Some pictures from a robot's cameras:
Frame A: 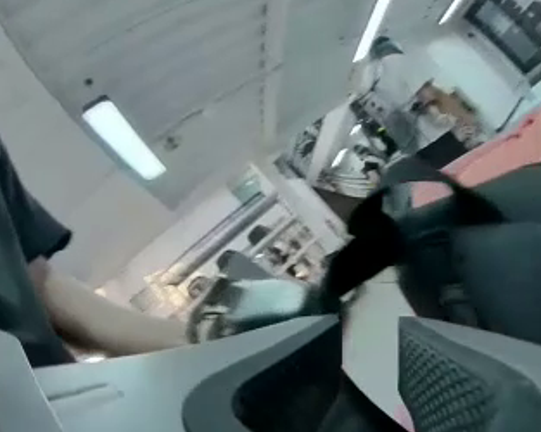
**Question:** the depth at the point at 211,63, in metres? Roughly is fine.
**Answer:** Approximately 2.5 m.

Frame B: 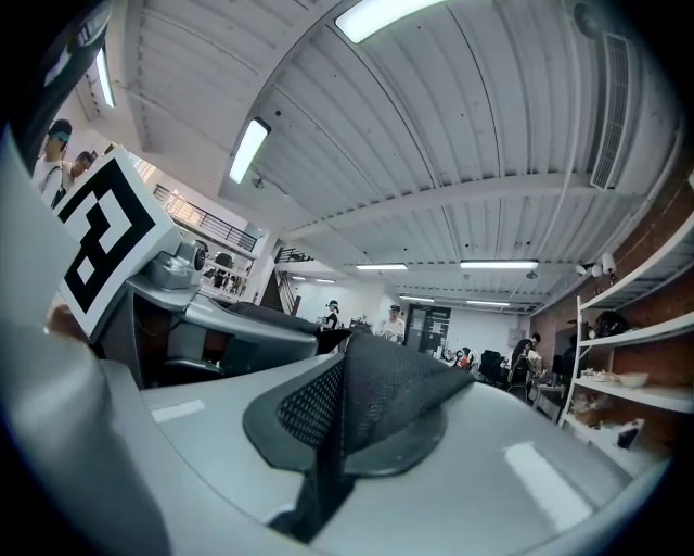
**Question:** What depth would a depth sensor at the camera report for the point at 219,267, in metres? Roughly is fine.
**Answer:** Estimated at 2.5 m.

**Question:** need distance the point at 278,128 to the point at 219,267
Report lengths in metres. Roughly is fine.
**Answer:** Estimated: 2.4 m.

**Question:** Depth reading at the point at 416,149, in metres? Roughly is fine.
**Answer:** Roughly 1.4 m from the viewpoint.

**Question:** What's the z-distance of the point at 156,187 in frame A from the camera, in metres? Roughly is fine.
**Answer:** About 3.5 m.

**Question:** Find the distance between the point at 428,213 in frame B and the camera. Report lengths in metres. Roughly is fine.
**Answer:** Estimated at 2.2 m.

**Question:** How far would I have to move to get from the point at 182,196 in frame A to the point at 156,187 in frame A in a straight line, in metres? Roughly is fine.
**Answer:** 0.9 m

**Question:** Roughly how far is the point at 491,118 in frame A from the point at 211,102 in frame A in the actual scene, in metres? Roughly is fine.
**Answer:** roughly 4.8 m

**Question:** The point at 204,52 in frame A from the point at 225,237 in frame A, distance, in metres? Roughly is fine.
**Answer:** 2.4 m

